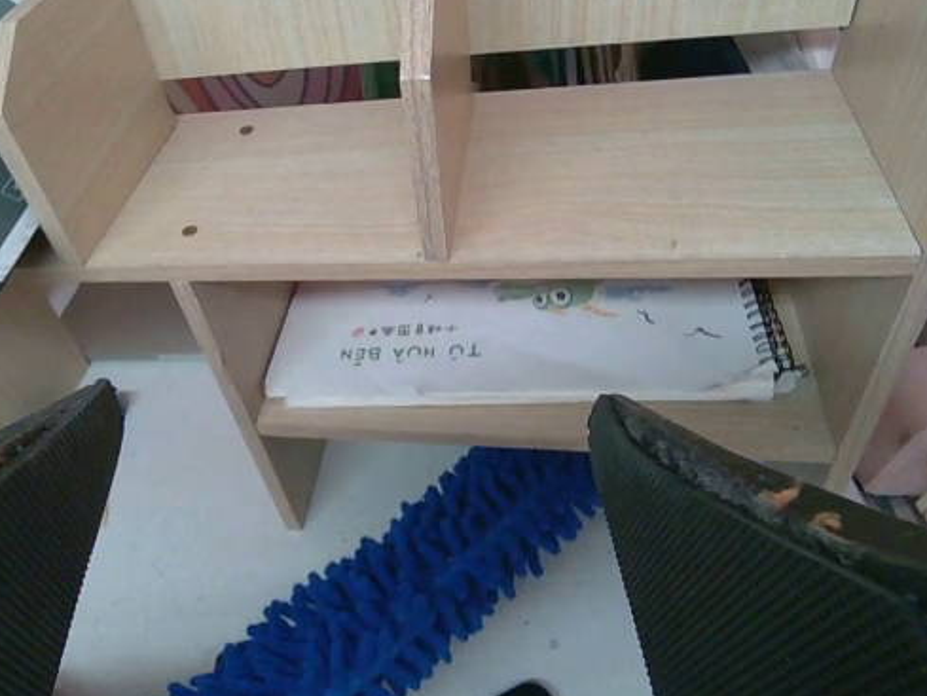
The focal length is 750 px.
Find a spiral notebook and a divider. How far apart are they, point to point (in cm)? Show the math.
Spiral notebook: at (471, 342), depth ≈ 44.2 cm
Divider: at (436, 90), depth ≈ 28.9 cm
Gap across the image ≈ 10.8 cm
Depth gap = 44.2 − 28.9 = 15.3 cm
Straight-line distance = √(gap across the image² + depth gap²) = √(10.8² + 15.3²) = 18.7 cm
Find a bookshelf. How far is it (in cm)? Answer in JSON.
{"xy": [821, 184], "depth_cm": 32.0}
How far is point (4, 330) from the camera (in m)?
0.596
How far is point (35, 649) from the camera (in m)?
0.112
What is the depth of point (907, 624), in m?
0.064
